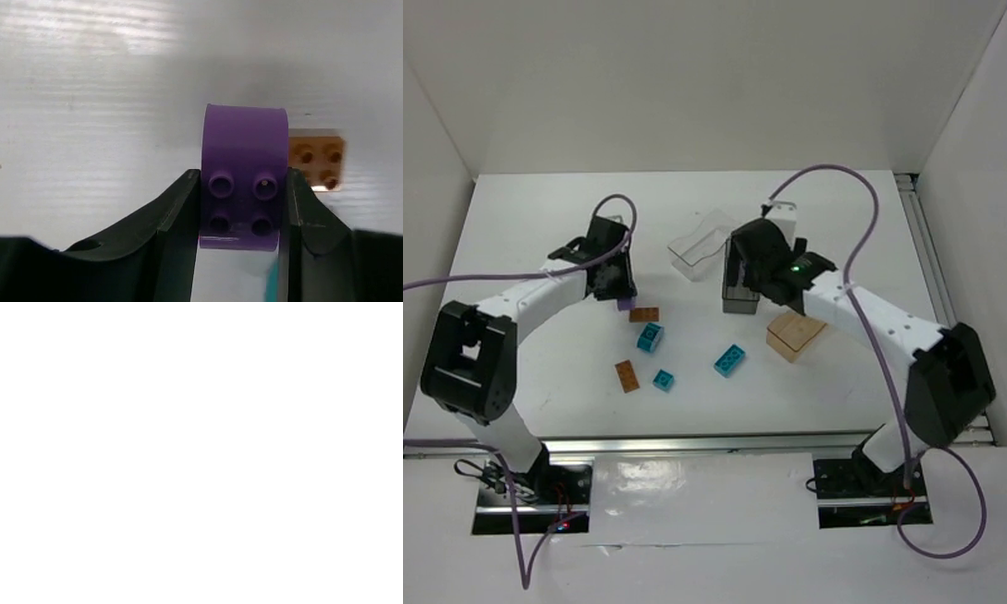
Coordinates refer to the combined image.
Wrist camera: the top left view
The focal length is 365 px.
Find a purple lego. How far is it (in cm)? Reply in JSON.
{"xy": [244, 156], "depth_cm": 13.7}
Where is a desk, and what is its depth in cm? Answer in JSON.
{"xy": [87, 25], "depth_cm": 17.6}
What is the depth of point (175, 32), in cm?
18.2
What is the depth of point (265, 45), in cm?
19.0
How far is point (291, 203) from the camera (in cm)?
10.4
